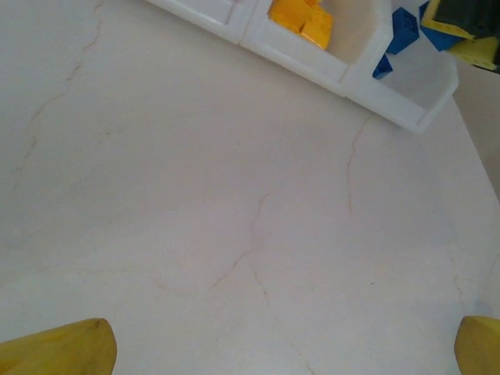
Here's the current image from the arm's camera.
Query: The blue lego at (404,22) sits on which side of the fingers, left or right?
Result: right
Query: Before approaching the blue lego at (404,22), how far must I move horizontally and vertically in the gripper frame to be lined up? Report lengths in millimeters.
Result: right by 150 mm, up by 98 mm
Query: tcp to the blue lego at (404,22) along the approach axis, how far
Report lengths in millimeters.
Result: 405 mm
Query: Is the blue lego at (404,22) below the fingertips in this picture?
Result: no
